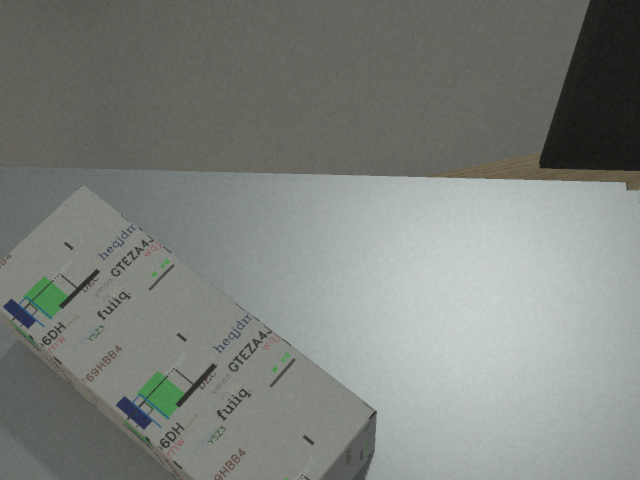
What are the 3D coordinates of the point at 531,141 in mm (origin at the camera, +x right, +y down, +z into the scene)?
(464, -216, 2041)

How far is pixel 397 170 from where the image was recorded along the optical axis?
6.627 ft

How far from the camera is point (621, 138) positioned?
2.686 feet

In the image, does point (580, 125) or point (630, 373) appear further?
point (580, 125)

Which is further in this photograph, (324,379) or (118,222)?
(118,222)

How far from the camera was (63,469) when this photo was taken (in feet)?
1.66

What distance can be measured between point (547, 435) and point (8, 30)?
2042 millimetres

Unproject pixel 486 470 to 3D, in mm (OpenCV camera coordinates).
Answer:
(89, 123, 497)

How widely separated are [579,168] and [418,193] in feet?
1.12

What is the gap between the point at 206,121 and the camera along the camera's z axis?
2099 millimetres

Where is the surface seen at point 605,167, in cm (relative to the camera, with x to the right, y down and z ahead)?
(26.5, -6.7, 86.2)

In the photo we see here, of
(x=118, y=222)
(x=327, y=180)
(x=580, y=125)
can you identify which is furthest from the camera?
(x=580, y=125)

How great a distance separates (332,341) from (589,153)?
411 mm

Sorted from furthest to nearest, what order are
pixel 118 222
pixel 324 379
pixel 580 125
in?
pixel 580 125, pixel 118 222, pixel 324 379

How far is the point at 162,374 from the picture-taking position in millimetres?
452

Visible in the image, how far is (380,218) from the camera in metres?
0.57

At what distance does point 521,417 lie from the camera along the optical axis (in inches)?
20.08

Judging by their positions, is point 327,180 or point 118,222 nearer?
point 118,222

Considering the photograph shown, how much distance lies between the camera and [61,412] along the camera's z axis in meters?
0.52

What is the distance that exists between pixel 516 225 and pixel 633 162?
0.34 meters

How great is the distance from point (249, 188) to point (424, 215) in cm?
11.1

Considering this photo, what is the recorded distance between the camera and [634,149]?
83.3cm

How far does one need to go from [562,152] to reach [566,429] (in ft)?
1.29
